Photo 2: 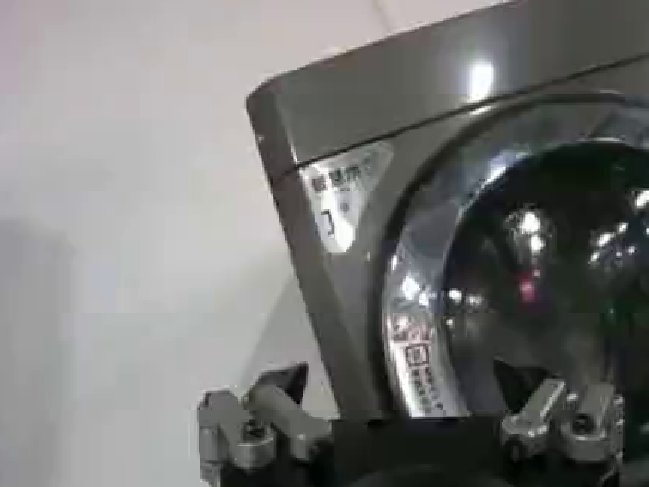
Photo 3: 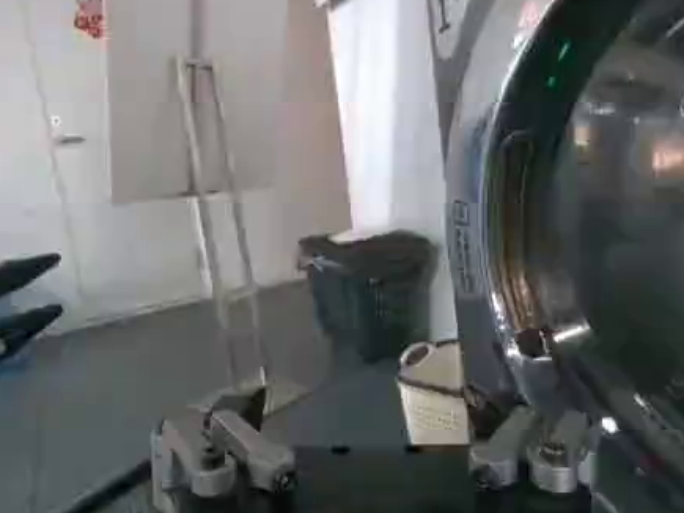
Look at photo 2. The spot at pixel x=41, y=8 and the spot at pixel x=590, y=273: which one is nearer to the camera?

The spot at pixel x=590, y=273.

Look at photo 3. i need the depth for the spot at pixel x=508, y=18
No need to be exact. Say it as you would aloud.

Forty centimetres.

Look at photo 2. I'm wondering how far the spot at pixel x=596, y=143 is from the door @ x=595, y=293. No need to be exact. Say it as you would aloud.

Twenty centimetres.

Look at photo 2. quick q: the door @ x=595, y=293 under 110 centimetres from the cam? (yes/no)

Yes.

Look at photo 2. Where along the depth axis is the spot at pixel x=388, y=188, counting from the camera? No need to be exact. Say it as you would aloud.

Sixty-four centimetres.

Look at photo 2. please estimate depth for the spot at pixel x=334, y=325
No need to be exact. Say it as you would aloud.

Sixty-two centimetres.

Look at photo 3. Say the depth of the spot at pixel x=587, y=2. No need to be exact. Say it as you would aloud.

Thirty-six centimetres.

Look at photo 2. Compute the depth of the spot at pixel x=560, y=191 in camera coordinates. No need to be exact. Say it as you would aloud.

Sixty-four centimetres.

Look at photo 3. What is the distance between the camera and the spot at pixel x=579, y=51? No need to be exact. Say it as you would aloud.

Thirty-nine centimetres.

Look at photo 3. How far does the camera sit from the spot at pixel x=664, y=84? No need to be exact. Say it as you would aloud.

Thirty-seven centimetres.

